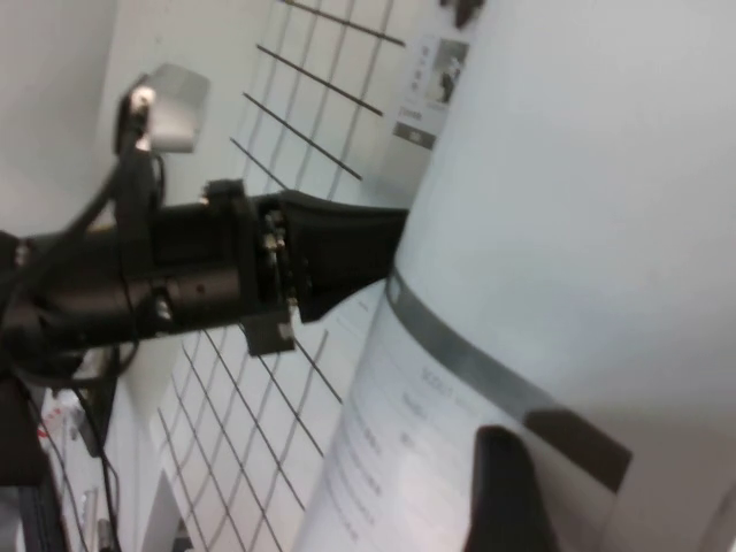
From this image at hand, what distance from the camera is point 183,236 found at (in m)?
0.309

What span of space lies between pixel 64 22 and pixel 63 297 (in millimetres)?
1024

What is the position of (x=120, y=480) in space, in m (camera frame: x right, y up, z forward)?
(-0.278, -0.214, 0.796)

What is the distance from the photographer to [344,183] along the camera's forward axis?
44.1cm

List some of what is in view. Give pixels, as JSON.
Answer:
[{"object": "page", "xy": [599, 173]}]

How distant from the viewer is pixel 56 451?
3.400 ft

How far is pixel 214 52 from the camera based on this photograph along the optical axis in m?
0.662

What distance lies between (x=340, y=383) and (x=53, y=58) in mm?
1022

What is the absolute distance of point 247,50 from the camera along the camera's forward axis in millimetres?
594

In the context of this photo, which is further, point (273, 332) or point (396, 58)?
point (396, 58)

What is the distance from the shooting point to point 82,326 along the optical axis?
1.020 feet

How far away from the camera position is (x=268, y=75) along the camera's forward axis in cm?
55.5

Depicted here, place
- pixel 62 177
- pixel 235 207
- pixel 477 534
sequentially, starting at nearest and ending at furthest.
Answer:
pixel 477 534 → pixel 235 207 → pixel 62 177

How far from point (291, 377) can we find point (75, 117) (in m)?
0.988

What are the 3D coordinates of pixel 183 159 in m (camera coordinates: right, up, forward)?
(-0.186, 0.135, 0.715)

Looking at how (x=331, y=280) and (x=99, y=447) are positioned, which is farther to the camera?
(x=99, y=447)

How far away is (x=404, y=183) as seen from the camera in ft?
1.259

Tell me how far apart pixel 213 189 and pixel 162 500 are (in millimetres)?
463
